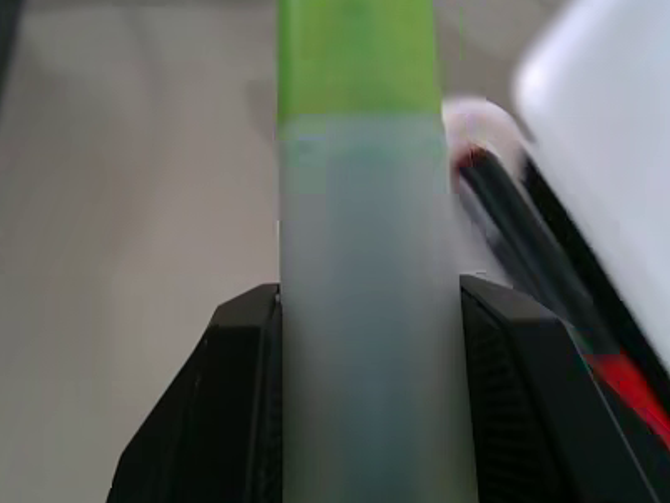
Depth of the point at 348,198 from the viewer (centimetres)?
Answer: In camera coordinates, the point at 348,198 has a depth of 9.0 centimetres.
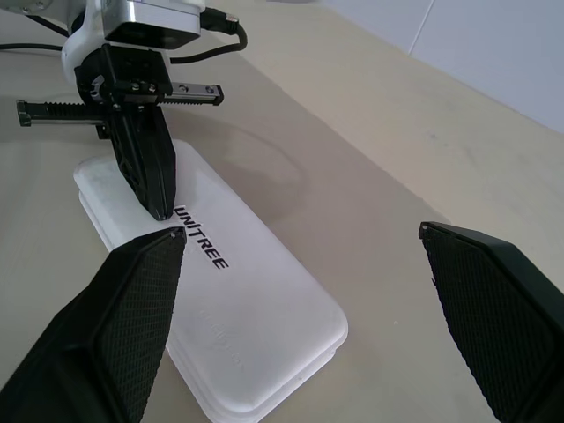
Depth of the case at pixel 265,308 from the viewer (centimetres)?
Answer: In camera coordinates, the case at pixel 265,308 has a depth of 17.9 centimetres.
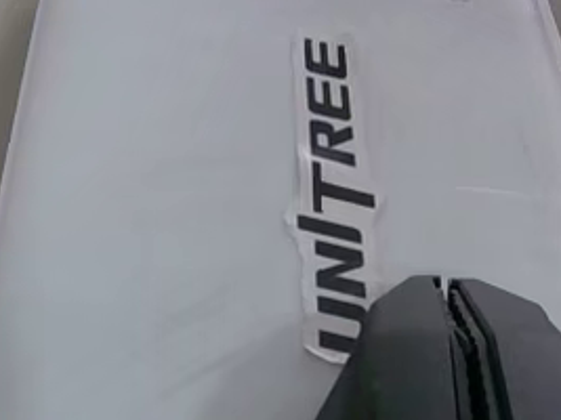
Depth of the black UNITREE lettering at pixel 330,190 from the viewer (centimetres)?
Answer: In camera coordinates, the black UNITREE lettering at pixel 330,190 has a depth of 12.1 centimetres.
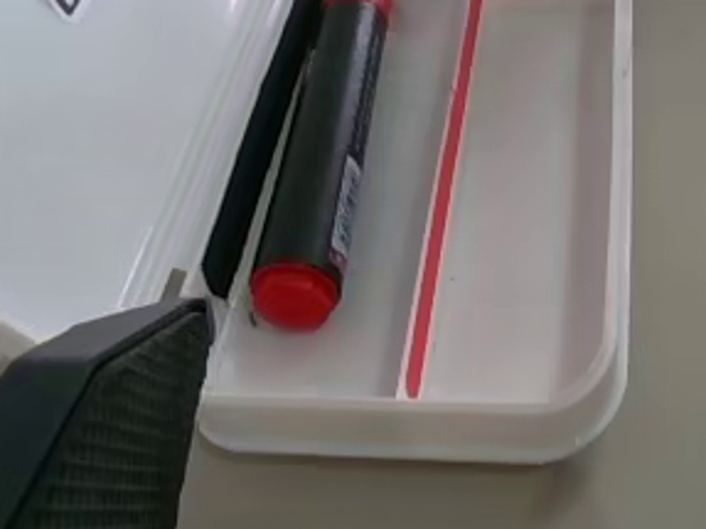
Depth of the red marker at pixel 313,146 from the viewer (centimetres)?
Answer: In camera coordinates, the red marker at pixel 313,146 has a depth of 22.9 centimetres.
